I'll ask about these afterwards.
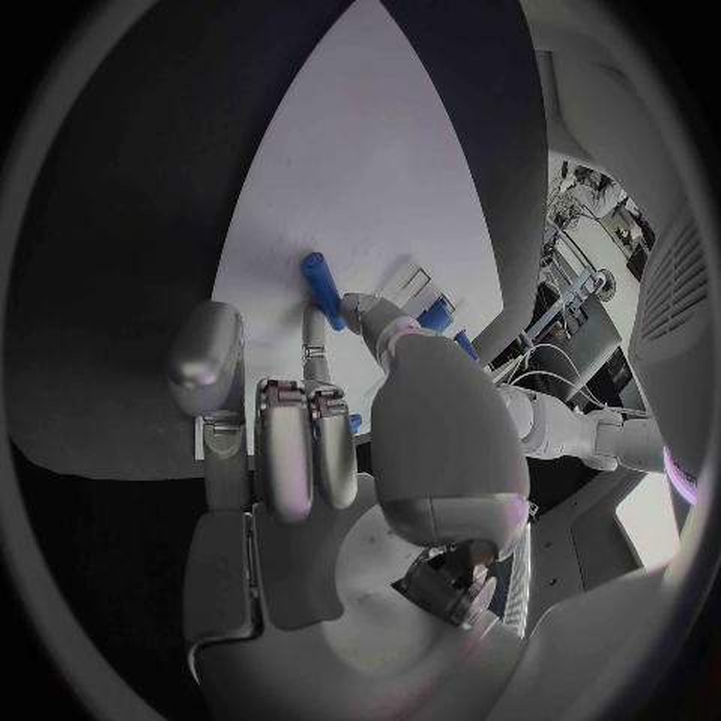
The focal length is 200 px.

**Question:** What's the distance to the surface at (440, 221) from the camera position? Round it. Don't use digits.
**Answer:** thirteen centimetres

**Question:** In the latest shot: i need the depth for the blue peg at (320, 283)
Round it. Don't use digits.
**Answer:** eleven centimetres

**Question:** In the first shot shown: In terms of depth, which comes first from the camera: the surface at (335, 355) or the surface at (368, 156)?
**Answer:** the surface at (368, 156)

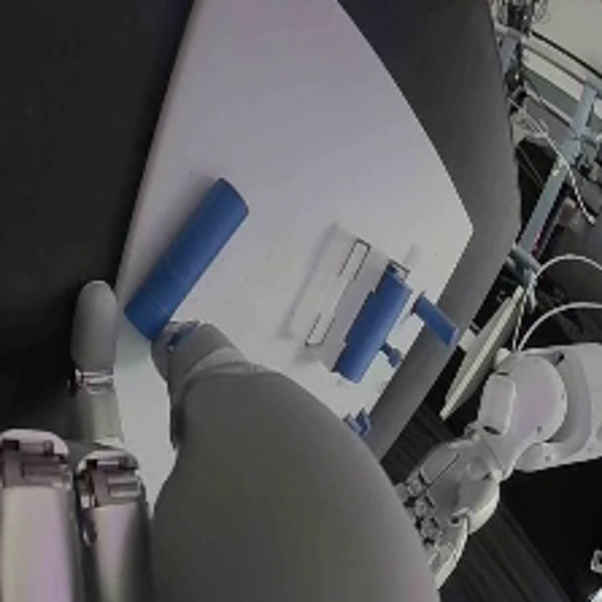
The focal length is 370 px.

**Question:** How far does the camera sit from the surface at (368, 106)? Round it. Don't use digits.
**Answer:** eighteen centimetres

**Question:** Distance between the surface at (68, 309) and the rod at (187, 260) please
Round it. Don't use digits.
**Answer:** four centimetres

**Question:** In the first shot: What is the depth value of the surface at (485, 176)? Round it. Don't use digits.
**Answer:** eleven centimetres

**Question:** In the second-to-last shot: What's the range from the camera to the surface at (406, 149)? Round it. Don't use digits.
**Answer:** eight centimetres

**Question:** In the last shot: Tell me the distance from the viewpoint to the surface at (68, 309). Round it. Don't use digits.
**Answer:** eleven centimetres

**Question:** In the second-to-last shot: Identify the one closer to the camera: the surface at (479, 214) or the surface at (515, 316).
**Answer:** the surface at (479, 214)

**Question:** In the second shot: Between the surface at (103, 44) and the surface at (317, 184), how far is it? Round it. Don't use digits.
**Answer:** eleven centimetres

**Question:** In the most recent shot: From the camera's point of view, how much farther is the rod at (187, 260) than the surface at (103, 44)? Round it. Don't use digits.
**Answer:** four centimetres

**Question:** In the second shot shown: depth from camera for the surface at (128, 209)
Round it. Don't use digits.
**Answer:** eleven centimetres

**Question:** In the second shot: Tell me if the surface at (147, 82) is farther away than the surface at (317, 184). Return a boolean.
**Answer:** false

